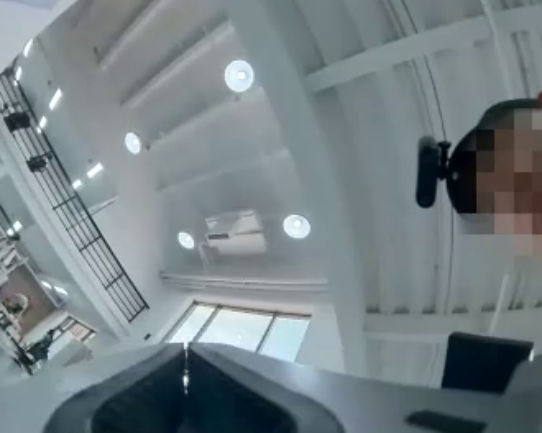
Input: How far is it from the surface at 71,123 over to the surface at 199,7?
[A] 19.39 m
[B] 4.33 m
[C] 9.16 m
Output: B
Input: Okay, the surface at 61,48 versus the surface at 375,141: which one's closer to the camera?
[A] the surface at 375,141
[B] the surface at 61,48
Output: A
Input: Which is further off, the surface at 204,171 or the surface at 365,125?
[A] the surface at 365,125
[B] the surface at 204,171
Output: B
Input: For this image, determine the depth of the surface at 71,123.
[A] 2.62 m
[B] 1.43 m
[C] 8.89 m
[D] 4.83 m
Output: D
Input: If you measured straight from the surface at 128,233 to the surface at 61,48 with a ruler, what would you get?
[A] 11.84 m
[B] 5.67 m
[C] 24.75 m
Output: B
Input: How far from the camera would you say the surface at 199,7 is?
[A] 2.13 m
[B] 4.06 m
[C] 1.11 m
Output: B
Input: What depth does the camera see the surface at 128,233 at?
[A] 1.95 m
[B] 1.12 m
[C] 5.88 m
[D] 3.38 m
Output: C
Input: How much distance lies between the surface at 365,125 and the surface at 375,141, point to point?
[A] 0.07 m
[B] 0.20 m
[C] 0.11 m
Output: C
